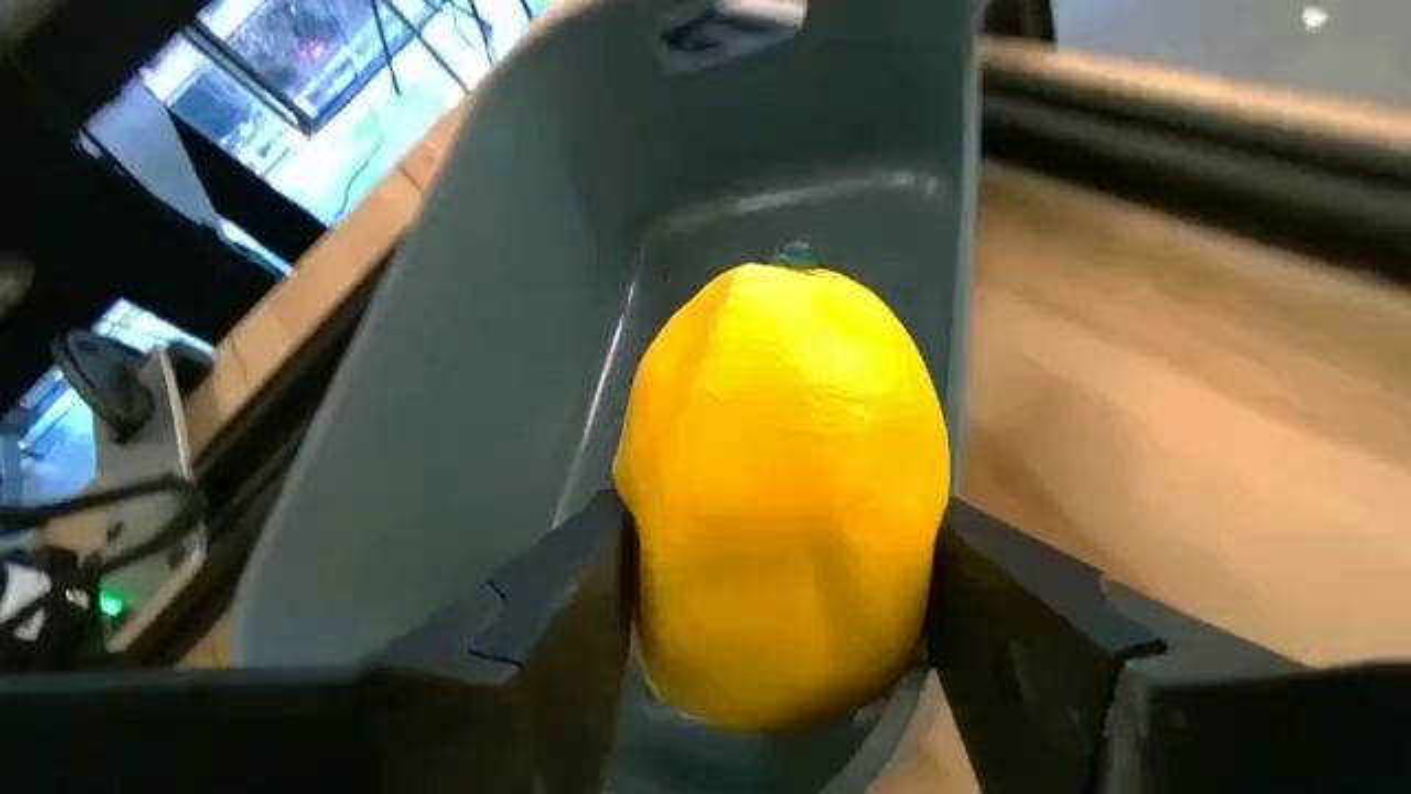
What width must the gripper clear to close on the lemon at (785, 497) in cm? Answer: 4 cm
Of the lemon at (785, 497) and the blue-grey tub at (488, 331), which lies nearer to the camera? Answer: the lemon
